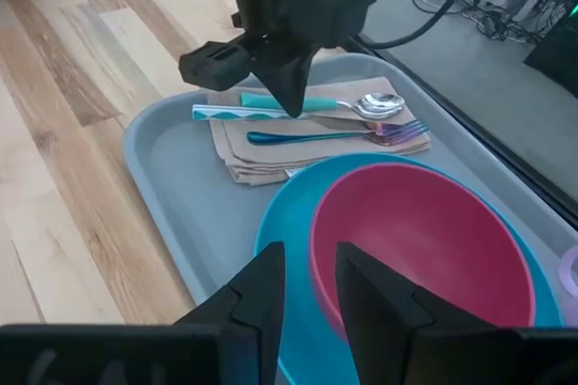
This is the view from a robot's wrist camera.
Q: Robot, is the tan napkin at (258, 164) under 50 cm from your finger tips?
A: yep
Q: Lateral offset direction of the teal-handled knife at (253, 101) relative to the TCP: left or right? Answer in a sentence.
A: To reach the teal-handled knife at (253, 101), the hand has to go left.
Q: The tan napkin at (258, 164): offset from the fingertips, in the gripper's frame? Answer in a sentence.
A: The gripper should go 3.1 cm left, 3.7 cm down and 23.5 cm forward.
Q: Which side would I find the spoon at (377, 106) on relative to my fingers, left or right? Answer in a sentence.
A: To center on the spoon at (377, 106), the arm must translate right.
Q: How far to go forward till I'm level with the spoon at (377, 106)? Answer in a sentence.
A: Along the gripper's pointing direction, the spoon at (377, 106) lies ahead of the fingertips by 33.7 cm.
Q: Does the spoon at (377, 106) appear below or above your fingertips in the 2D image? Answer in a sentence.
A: The spoon at (377, 106) appears above the fingertips in the 2D image.
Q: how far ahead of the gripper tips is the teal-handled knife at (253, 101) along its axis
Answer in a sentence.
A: The approach-axis offset between the TCP and the teal-handled knife at (253, 101) is 29.8 cm.
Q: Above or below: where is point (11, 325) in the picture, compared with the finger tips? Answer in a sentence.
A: In the picture, point (11, 325) is below the finger tips.
